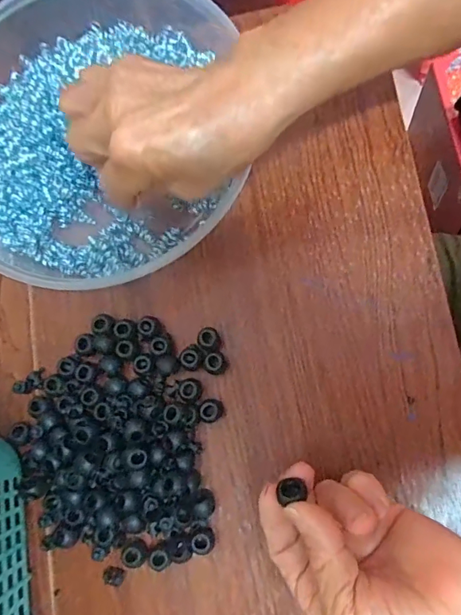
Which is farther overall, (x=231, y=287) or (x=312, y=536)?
(x=231, y=287)

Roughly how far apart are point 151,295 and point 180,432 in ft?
0.324

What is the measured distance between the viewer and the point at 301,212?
316mm

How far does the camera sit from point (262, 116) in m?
0.234

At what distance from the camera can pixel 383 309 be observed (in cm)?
28.8

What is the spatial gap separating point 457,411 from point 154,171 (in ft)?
0.746

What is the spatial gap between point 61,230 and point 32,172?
40 mm

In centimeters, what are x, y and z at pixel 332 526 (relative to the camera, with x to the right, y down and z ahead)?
(4.9, 10.5, 20.0)

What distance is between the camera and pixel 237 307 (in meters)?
0.306

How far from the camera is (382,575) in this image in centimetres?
20.3

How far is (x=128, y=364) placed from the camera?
0.981ft

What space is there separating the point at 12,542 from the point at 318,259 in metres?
0.260

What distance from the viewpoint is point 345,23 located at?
22.5 cm

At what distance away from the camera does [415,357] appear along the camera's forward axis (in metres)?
0.275

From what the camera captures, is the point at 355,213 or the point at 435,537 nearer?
the point at 435,537

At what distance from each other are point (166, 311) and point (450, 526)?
22.9cm

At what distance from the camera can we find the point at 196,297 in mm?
313

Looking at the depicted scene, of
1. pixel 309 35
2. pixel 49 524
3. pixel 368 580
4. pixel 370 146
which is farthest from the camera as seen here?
pixel 370 146

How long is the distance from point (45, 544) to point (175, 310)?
17.1 cm

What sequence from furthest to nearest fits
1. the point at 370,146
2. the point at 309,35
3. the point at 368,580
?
the point at 370,146 > the point at 309,35 > the point at 368,580

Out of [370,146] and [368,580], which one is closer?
[368,580]

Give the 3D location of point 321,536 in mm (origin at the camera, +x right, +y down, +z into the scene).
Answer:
(43, 106, 195)

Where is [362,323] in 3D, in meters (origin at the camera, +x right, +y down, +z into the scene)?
(0.088, 0.011, 0.287)
